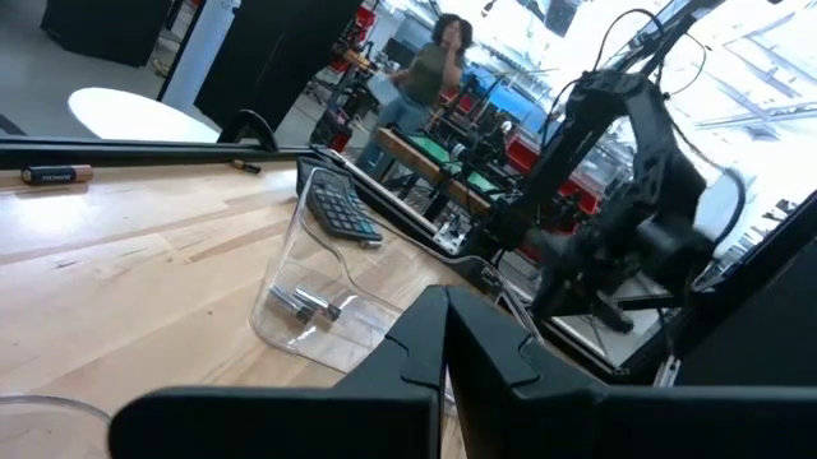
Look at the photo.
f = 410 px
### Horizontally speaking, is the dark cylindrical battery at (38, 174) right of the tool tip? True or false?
False.

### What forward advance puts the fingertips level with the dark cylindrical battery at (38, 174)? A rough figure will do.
I'd say 23 cm.

